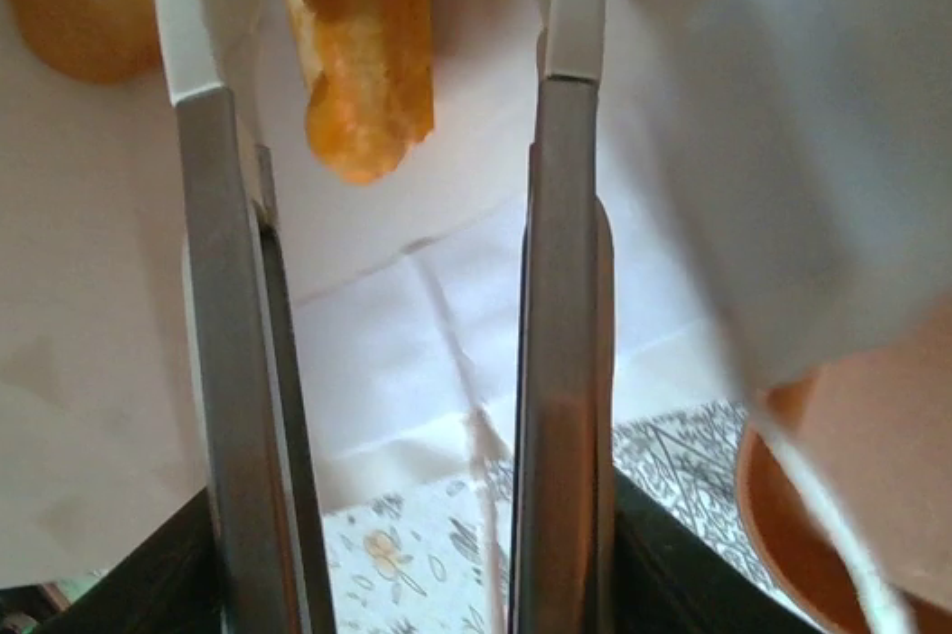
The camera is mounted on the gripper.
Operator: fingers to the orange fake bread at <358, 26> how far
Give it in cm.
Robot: The gap from the gripper tips to the orange fake bread at <358, 26> is around 8.2 centimeters.
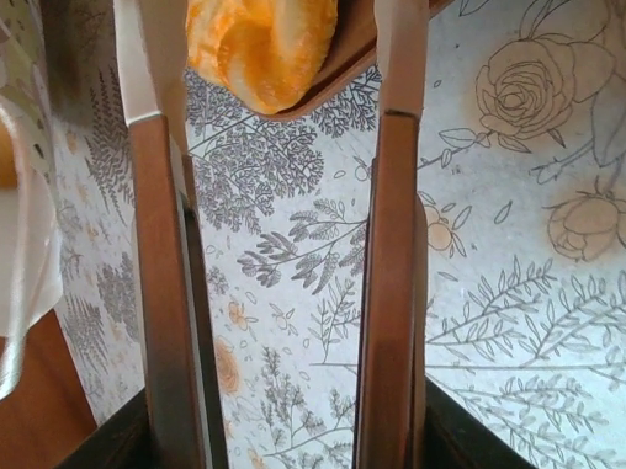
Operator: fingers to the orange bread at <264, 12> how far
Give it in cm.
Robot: The gap from the gripper tips to the orange bread at <264, 12> is around 11.8 centimeters.
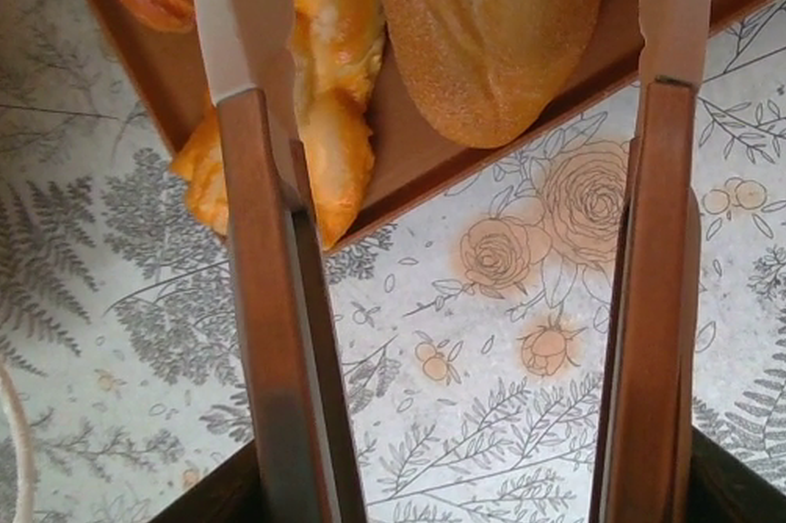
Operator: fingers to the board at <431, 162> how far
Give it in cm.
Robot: The gap from the gripper tips to the board at <431, 162> is around 13.9 centimeters.
